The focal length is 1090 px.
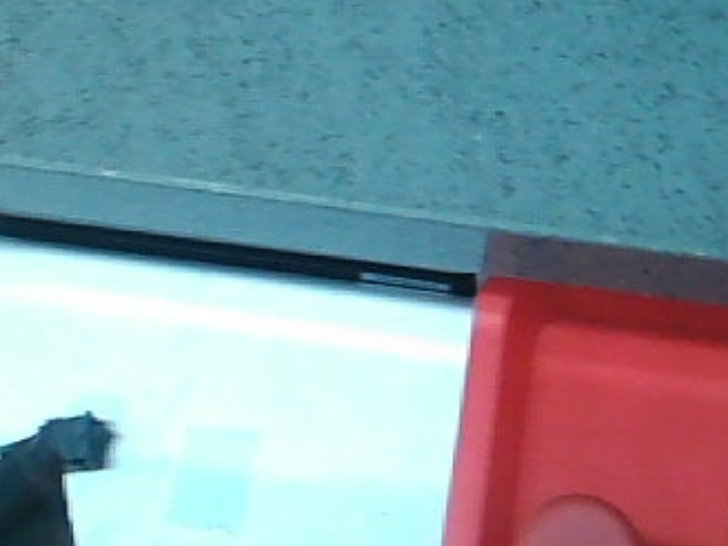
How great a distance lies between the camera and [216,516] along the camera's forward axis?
432 millimetres

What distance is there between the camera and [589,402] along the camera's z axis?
1.426 ft

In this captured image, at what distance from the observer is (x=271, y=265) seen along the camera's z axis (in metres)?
0.478

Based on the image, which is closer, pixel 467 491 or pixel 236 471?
pixel 467 491

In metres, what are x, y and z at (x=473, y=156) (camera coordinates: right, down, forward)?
(0.038, -0.041, 0.379)

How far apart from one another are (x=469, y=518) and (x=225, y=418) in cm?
11.3

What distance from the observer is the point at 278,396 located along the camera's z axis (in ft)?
1.475

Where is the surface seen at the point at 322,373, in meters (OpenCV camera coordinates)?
(-0.017, 0.041, 0.452)

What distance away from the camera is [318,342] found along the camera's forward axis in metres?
0.457

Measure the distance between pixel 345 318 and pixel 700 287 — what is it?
0.494 ft

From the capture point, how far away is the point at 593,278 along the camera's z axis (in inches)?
15.27

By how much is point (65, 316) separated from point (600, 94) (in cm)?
24.5

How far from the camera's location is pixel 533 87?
38.8 centimetres

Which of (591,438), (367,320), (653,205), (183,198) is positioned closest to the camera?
(653,205)

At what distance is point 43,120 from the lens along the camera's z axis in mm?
406

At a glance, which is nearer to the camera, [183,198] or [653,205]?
[653,205]

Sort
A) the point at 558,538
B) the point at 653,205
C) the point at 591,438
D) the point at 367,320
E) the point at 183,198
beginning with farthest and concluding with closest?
the point at 367,320 > the point at 591,438 > the point at 183,198 > the point at 653,205 > the point at 558,538

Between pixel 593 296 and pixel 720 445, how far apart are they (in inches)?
2.93

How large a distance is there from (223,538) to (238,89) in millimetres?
172

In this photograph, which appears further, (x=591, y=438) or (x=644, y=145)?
(x=591, y=438)

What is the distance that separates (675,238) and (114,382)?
0.778 ft

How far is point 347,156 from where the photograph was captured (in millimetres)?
385

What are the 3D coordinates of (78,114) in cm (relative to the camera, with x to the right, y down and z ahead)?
(-10.5, -5.9, 40.5)
